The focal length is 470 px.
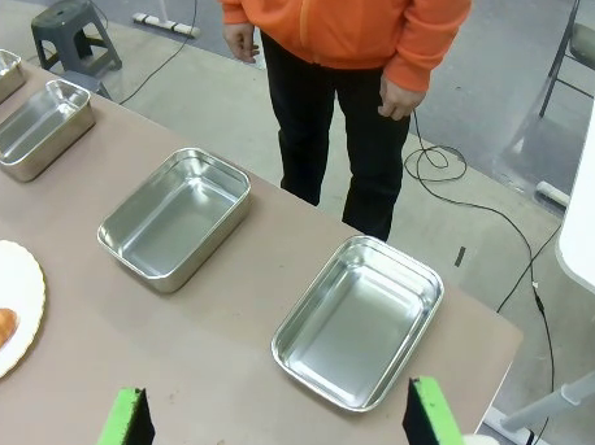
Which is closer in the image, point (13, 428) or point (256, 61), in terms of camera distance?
point (13, 428)

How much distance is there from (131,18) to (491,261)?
7.823 ft

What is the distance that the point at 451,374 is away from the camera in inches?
19.20

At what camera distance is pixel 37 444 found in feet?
1.405

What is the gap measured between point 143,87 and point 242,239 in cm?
186.1

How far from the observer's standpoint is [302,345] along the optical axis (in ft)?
1.648

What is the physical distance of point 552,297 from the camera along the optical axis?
1474 mm

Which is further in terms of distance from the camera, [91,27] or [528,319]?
[91,27]

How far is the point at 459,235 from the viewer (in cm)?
163.8

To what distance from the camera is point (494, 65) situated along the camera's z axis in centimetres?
227.0

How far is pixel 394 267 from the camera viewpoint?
1.736ft

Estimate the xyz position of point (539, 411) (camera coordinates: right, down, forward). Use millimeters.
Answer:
(620, 456, 1005)

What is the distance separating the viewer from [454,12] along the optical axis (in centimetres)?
66.9

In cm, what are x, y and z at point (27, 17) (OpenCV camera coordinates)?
(-183.3, -149.4, 269.7)

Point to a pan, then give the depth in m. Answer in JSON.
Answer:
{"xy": [360, 319], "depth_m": 0.525}

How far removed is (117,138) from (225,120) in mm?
1332

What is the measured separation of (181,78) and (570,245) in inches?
79.11
